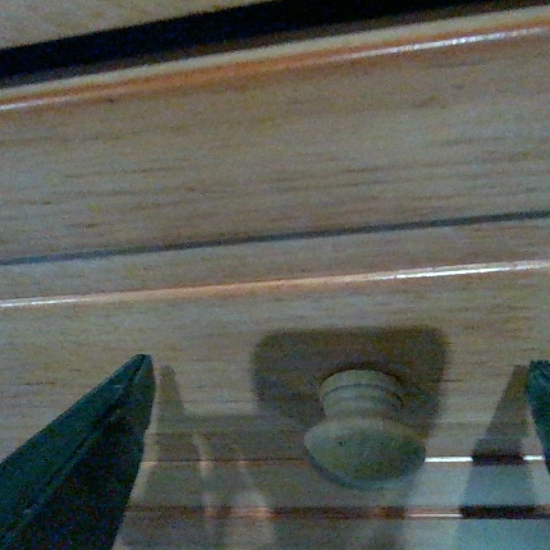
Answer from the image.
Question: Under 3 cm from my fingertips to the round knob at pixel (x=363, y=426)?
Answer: yes

